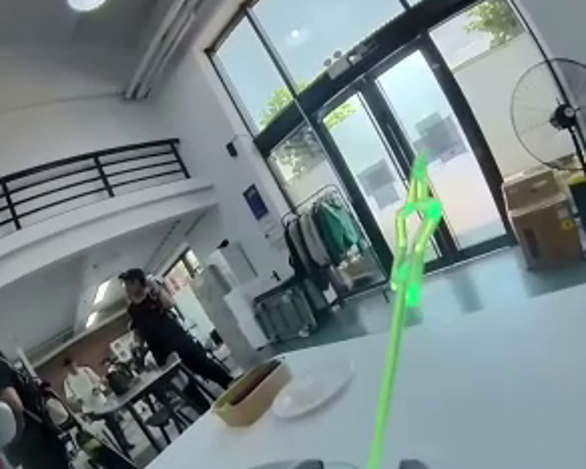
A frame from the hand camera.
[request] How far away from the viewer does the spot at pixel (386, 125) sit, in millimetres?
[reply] 3425 millimetres.
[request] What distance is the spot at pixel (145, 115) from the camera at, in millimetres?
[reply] 5083 millimetres.
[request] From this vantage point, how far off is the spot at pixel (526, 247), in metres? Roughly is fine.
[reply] 2.06 metres.
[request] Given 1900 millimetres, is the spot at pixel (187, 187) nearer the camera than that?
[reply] No.
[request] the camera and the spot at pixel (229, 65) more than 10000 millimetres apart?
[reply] No.
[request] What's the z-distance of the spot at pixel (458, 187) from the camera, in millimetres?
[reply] 3097 millimetres.
